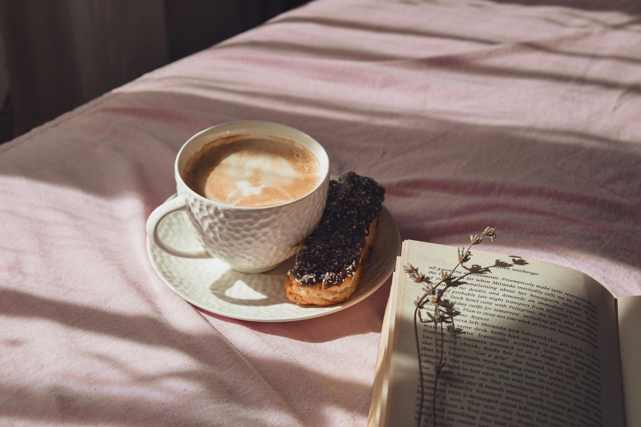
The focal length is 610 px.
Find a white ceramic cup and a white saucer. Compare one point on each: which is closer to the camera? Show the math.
White ceramic cup: pixel (241, 223), depth ≈ 35.7 cm
White saucer: pixel (258, 287), depth ≈ 39.4 cm
Compare the depths: 35.7 < 39.4
Closer: white ceramic cup
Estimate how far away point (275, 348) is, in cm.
36.7
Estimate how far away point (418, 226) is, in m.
0.45
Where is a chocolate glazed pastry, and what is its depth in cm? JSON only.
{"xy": [337, 243], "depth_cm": 38.7}
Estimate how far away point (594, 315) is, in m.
0.34
